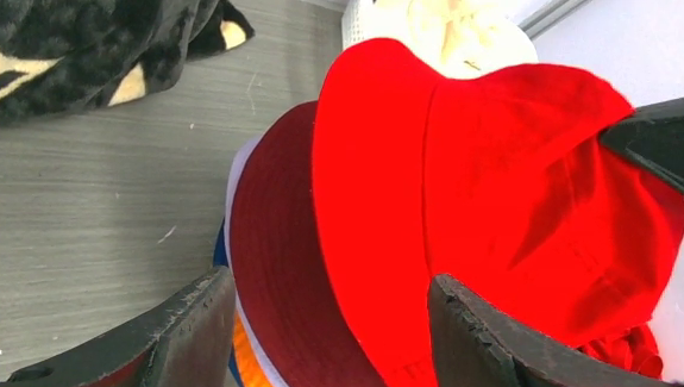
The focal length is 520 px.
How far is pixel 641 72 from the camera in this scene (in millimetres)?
813

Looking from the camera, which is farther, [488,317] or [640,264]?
[640,264]

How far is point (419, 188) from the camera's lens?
246 millimetres

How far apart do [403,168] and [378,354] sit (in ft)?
0.31

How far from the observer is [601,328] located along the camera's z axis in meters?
0.25

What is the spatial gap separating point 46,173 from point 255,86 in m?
0.25

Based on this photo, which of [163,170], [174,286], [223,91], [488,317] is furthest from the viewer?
[223,91]

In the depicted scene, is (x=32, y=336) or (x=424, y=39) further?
(x=424, y=39)

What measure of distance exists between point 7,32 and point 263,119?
31.9cm

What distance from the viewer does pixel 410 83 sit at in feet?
0.86

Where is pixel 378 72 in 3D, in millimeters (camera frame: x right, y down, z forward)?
(19, -61, 264)

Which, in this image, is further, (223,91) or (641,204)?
(223,91)

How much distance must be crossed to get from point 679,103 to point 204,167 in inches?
16.31

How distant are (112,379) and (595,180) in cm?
22.5

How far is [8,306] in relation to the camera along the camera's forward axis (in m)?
0.38

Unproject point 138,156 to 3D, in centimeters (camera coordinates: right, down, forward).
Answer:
(-19.3, -3.5, 48.6)

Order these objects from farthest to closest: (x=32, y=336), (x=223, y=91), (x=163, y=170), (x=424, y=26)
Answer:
(x=424, y=26), (x=223, y=91), (x=163, y=170), (x=32, y=336)

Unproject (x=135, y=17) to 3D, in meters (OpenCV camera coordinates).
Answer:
(-0.139, -0.118, 0.349)

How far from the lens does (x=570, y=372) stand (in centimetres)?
7.3

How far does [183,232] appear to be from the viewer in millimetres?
485

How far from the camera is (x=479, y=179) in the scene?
24.1cm

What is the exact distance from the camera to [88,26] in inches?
13.51

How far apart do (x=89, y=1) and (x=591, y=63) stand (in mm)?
802
